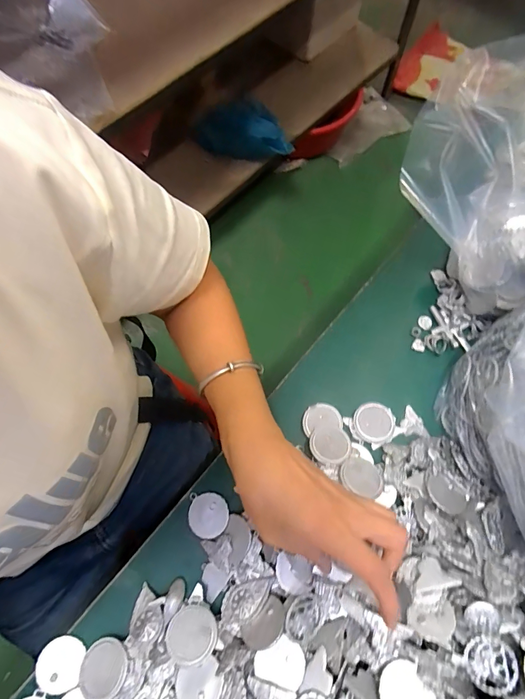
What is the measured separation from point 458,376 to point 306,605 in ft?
0.82

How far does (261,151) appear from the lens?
1.07 metres

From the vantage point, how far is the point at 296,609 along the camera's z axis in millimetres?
294

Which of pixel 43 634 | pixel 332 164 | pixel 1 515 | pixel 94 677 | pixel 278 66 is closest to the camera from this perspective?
pixel 1 515

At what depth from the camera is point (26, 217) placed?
7.31 inches

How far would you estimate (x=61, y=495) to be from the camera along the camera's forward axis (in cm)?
26.5

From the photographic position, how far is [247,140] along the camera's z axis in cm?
107.4

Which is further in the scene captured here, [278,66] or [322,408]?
[278,66]

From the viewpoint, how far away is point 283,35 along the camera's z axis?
3.952 feet

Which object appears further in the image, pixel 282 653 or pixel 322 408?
pixel 322 408

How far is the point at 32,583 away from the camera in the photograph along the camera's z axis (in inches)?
16.79

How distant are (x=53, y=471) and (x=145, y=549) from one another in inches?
5.88

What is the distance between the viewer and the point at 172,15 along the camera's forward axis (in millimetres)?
893

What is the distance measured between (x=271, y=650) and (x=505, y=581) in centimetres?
18.8

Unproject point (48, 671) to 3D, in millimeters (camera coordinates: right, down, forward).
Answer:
(-171, 257, 309)

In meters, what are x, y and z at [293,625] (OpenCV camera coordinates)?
(0.023, 0.210, 0.292)

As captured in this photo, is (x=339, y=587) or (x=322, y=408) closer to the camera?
(x=339, y=587)

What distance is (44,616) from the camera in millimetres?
419

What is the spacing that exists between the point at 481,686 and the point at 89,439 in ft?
1.08

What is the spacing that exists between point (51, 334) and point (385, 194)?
1387 millimetres

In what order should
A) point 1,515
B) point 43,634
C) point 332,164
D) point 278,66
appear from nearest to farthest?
point 1,515 < point 43,634 < point 278,66 < point 332,164

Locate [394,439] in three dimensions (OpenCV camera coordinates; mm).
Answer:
(134, 92, 390)

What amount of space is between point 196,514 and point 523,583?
273 mm
